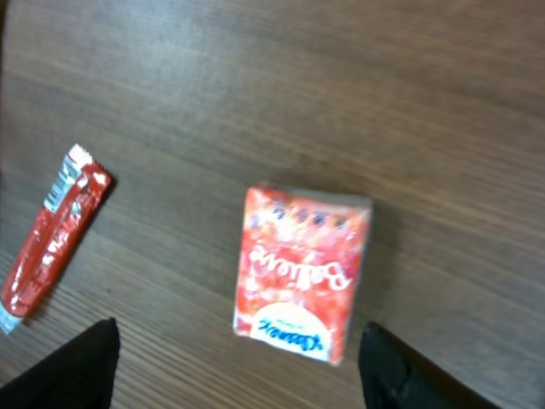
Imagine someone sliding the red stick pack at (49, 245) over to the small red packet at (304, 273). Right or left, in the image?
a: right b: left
a
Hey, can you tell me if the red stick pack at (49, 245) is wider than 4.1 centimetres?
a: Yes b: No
b
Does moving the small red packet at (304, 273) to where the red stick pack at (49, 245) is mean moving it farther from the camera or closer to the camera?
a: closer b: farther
b
